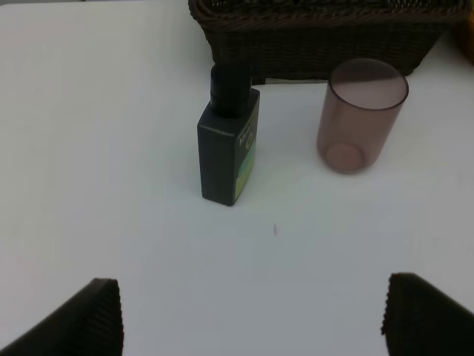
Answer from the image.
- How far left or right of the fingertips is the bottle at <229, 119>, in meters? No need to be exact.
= 0.01 left
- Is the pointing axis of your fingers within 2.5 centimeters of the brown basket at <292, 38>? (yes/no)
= No
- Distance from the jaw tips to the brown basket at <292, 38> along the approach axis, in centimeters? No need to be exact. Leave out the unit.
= 39
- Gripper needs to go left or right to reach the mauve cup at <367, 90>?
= right
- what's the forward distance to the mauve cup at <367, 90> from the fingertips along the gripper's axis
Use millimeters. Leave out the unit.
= 310
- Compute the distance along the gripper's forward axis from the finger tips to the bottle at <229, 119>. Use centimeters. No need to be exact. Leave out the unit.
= 24
